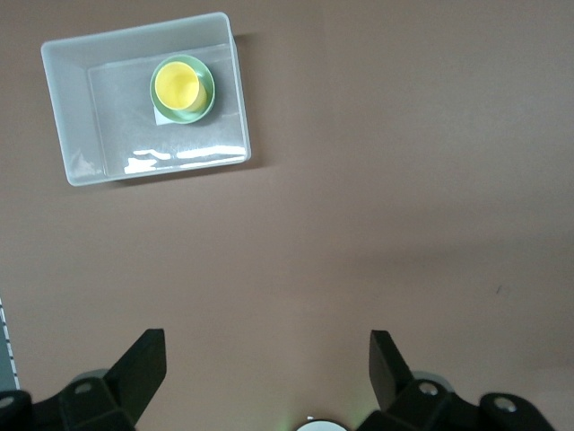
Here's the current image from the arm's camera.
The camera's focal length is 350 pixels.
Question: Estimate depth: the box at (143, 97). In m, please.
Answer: Roughly 0.674 metres.

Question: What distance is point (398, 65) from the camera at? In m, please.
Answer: Roughly 0.640 metres.

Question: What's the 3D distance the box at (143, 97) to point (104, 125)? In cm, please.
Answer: Roughly 9.8 centimetres.

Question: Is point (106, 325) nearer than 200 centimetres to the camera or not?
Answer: Yep.

